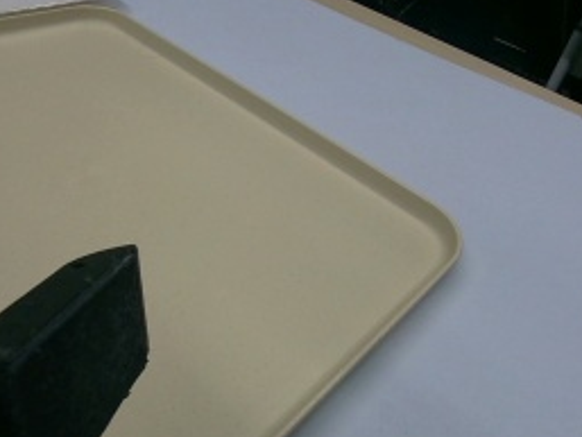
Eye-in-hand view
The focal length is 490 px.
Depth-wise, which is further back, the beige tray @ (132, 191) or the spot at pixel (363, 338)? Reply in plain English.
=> Between the beige tray @ (132, 191) and the spot at pixel (363, 338), the object deeper in the scene is the beige tray @ (132, 191).
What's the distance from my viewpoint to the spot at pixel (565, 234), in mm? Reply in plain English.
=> The spot at pixel (565, 234) sits 306 millimetres from the camera.
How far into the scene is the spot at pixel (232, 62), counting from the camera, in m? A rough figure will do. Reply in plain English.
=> The z-distance from the camera to the spot at pixel (232, 62) is 0.42 metres.
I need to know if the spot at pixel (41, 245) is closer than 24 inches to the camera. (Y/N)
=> Y
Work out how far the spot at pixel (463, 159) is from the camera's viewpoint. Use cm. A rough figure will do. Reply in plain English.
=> Measured from the camera, the spot at pixel (463, 159) is 36 centimetres away.
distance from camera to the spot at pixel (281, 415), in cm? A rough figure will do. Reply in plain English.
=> The spot at pixel (281, 415) has a depth from the camera of 19 centimetres.
